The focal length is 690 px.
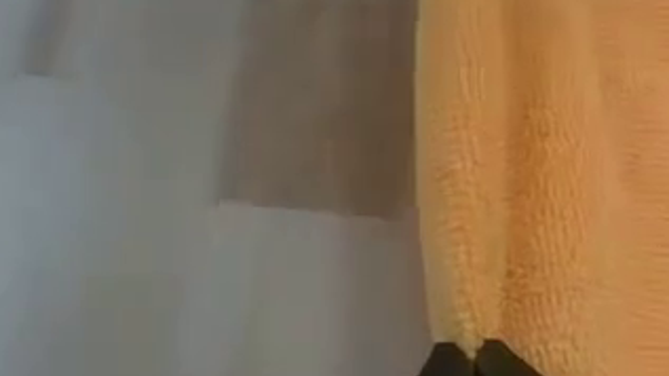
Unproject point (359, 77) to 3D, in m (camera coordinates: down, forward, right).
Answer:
(-0.027, 0.172, 0.007)

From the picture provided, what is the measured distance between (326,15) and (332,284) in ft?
0.226

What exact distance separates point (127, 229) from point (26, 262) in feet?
0.077

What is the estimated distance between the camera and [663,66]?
6.52 inches

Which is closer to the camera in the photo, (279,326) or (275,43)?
(279,326)

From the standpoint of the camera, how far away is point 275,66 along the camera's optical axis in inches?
6.83

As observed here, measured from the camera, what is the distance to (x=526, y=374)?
88 mm

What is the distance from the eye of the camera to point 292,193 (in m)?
0.162

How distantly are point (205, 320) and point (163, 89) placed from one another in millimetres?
58

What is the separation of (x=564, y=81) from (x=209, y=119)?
0.084m

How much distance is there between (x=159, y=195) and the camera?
163mm

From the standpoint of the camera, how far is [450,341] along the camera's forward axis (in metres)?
0.104

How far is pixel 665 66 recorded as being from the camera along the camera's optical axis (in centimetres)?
16.6

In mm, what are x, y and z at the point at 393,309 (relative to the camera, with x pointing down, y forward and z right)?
(27, 152, 13)

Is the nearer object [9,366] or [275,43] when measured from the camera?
[9,366]

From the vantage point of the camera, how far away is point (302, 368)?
0.148 meters

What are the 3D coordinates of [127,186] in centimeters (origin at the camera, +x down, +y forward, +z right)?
(0.0, 16.4, -4.8)

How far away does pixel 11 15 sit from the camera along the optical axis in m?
0.181

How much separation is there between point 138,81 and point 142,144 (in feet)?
0.055

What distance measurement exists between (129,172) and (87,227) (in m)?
0.016
